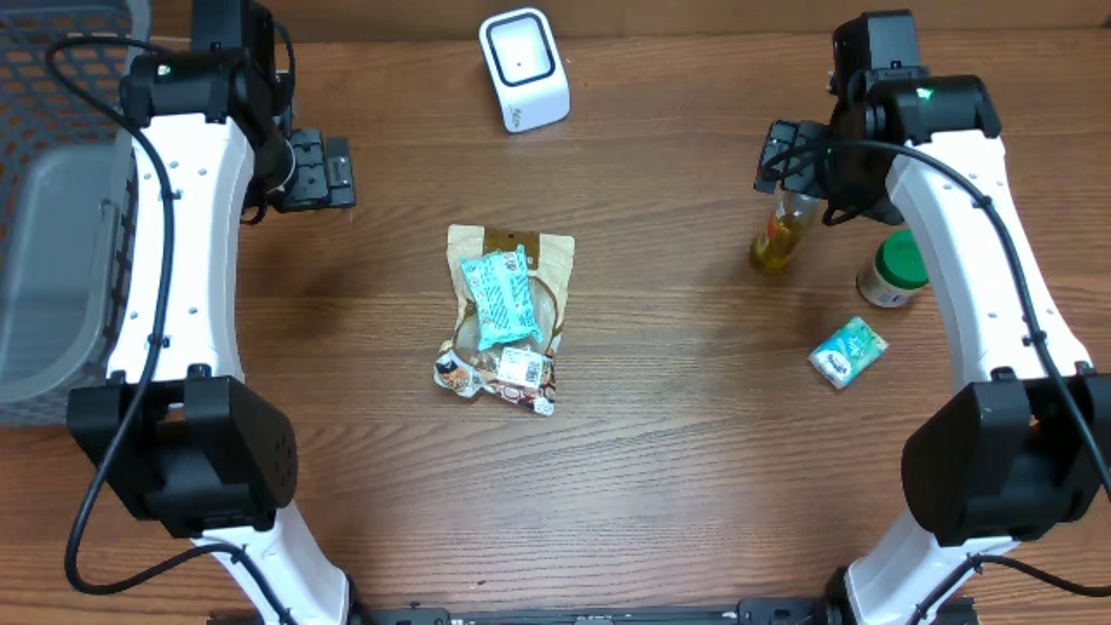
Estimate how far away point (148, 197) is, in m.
0.486
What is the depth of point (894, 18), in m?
0.601
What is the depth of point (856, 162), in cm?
62.3
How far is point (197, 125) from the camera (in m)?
0.502
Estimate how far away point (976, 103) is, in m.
0.536
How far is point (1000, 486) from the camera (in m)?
0.461
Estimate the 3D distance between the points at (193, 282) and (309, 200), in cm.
24.6
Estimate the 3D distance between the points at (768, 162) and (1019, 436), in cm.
37.6
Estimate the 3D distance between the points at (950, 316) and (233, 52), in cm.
49.5
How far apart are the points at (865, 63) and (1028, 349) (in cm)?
27.1
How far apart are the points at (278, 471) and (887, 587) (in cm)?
46.6
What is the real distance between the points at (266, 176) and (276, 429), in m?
0.236
